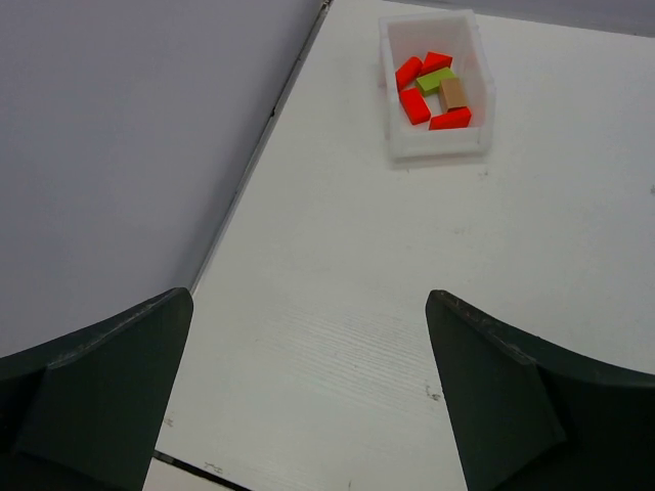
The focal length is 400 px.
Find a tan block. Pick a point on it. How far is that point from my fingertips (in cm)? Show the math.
Where the fingertips would meet: at (308, 297), depth ≈ 14.9 cm
Tan block: at (451, 89), depth ≈ 51.8 cm
Ahead = object depth − fingertip depth = 51.8 − 14.9 = 36.9 cm
Right of the fingertips ≈ 17.3 cm
Down from the fingertips ≈ -22.9 cm
Distance = √(ahead² + right² + down²) = √(36.9² + 17.3² + (-22.9)²) = 46.7 cm
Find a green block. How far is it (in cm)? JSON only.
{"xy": [428, 84], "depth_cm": 53.7}
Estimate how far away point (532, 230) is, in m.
0.451
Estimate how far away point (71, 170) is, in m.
0.309
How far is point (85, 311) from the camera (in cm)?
36.1
